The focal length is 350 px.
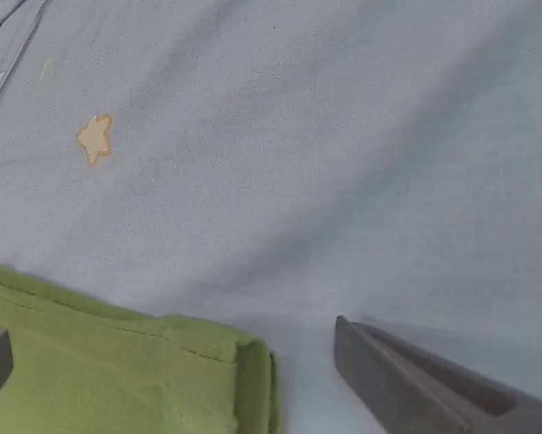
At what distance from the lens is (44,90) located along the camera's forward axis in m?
0.298

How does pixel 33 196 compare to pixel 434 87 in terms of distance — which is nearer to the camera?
pixel 434 87

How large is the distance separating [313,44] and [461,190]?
0.087 m

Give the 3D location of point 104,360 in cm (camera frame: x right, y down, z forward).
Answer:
(-6.5, 6.2, 13.2)

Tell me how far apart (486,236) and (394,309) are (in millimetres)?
33

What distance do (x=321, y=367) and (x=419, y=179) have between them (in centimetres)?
6.4

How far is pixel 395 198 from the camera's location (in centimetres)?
11.4

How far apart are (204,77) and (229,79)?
1.9 cm

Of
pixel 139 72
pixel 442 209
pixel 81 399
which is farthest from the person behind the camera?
pixel 139 72

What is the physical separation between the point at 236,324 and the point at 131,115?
143 millimetres

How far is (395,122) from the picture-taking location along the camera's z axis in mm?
121

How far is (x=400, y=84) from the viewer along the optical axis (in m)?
0.123

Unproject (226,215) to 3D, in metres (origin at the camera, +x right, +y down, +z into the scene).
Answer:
(-0.017, -0.001, 0.142)

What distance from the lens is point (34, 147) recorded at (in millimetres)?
262

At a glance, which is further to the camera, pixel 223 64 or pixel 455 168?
pixel 223 64

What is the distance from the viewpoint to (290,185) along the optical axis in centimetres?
13.3

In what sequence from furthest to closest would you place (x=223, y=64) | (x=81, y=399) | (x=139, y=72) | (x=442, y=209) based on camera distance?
(x=139, y=72)
(x=223, y=64)
(x=81, y=399)
(x=442, y=209)

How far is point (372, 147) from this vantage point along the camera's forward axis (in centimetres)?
12.2

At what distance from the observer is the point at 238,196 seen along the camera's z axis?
0.467 ft

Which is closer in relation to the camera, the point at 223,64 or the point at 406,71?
the point at 406,71

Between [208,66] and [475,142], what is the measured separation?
5.23 inches

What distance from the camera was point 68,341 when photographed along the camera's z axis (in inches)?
5.67

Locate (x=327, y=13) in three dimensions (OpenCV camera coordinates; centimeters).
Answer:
(3.0, -9.0, 14.8)
